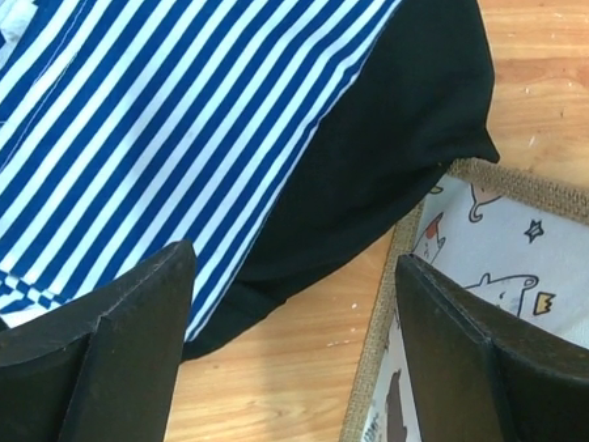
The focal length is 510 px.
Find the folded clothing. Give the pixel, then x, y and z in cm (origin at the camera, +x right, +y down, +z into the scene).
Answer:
(131, 88), at (-6.4, -5.2, 19.8)

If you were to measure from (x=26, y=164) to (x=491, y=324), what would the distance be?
171 millimetres

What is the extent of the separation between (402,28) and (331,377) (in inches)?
7.65

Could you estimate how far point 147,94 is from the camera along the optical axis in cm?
20.1

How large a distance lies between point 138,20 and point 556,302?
7.14 inches

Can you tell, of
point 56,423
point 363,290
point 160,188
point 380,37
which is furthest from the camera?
point 363,290

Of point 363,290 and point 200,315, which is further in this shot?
point 363,290

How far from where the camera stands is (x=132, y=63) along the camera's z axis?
7.68 inches

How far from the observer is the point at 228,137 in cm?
21.4

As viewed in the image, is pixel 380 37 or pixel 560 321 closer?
pixel 560 321

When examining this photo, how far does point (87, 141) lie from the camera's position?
0.195 m

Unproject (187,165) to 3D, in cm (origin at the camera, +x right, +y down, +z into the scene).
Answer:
(-4.4, -2.3, 21.0)

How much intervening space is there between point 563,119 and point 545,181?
0.131m

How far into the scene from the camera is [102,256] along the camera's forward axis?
0.201 metres

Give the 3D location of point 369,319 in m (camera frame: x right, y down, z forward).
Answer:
(0.043, 0.057, 0.297)

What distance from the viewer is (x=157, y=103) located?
0.666 ft

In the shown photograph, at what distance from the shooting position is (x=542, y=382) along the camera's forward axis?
6.0 cm

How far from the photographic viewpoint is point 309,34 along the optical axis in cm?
21.7
